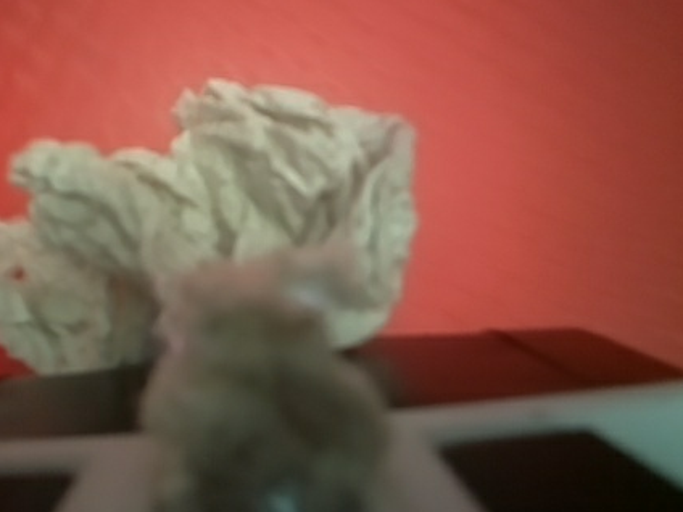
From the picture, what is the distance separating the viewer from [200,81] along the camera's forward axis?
110 millimetres

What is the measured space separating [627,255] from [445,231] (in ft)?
0.17

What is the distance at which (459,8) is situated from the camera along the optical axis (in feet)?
0.41

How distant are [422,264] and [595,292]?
47 mm

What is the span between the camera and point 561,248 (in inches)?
5.39

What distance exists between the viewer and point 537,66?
0.13 m

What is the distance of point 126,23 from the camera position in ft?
0.35

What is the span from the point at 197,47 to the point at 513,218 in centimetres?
8.4

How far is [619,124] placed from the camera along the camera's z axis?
5.51 inches

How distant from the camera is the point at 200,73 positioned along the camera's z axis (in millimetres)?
110

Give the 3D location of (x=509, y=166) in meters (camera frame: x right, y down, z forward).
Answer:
(0.040, -0.021, 0.132)

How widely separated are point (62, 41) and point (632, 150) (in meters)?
0.14

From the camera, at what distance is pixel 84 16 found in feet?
0.34

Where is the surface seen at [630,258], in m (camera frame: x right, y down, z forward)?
(0.073, 0.001, 0.143)

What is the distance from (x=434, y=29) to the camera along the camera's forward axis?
0.409 ft

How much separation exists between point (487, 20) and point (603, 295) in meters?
0.07

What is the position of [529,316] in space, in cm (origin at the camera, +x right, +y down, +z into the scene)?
(4.5, 1.5, 13.6)
